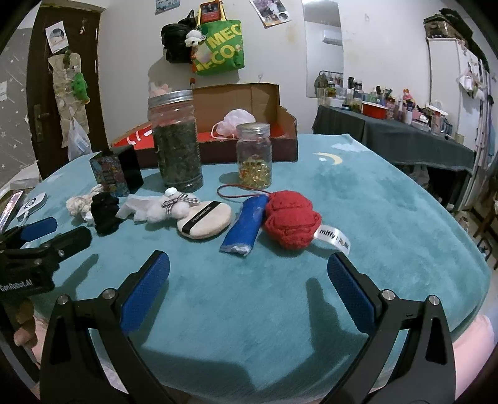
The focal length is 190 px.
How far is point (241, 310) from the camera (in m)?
0.105
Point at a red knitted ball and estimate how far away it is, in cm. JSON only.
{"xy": [293, 222], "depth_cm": 13.8}
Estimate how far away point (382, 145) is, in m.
0.679
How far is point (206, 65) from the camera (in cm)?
96.6
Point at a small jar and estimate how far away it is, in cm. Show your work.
Location: (253, 143)
Endpoints: (237, 155), (271, 155)
Size in the image = 271 - 237 = 34 px
True size ≈ 4.1 cm
Depth = focal length * true size / size in the image = 190 * 4.1 / 34 = 22.9 cm
